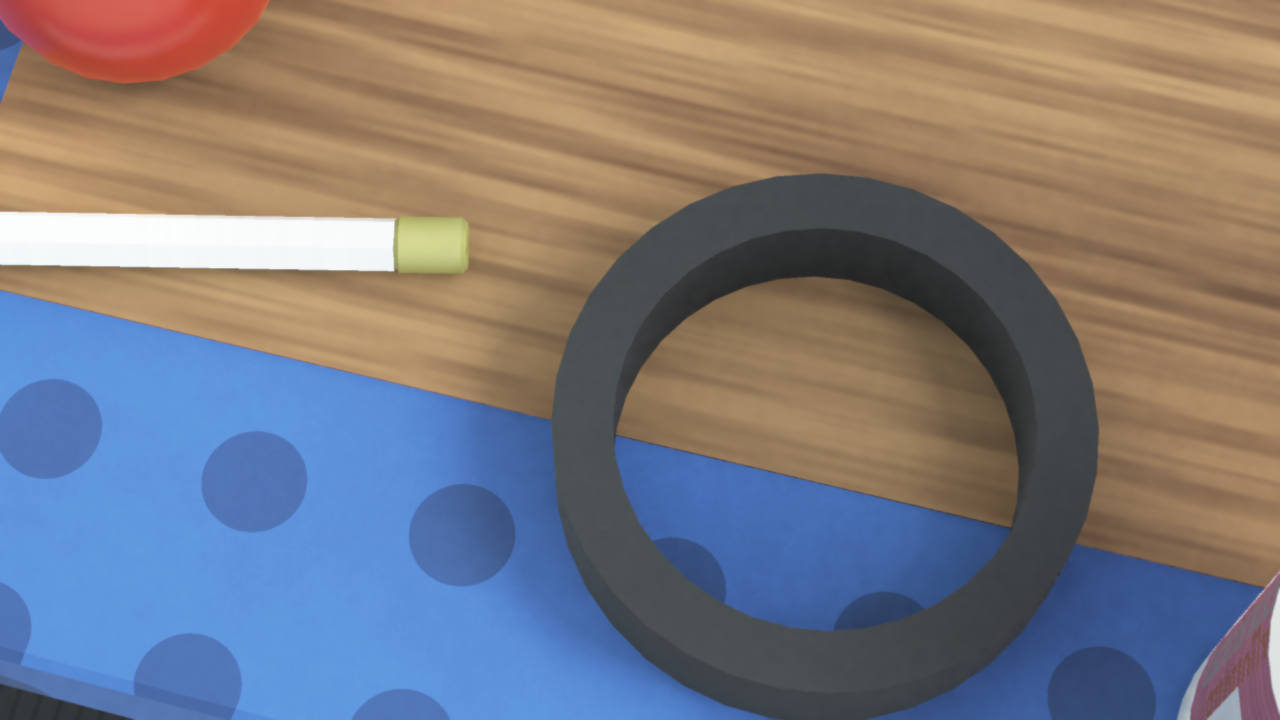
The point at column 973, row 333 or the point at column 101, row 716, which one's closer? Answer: the point at column 973, row 333
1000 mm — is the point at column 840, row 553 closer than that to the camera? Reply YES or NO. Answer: YES
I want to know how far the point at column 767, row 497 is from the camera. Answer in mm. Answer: around 506 mm
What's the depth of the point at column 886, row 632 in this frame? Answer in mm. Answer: around 472 mm
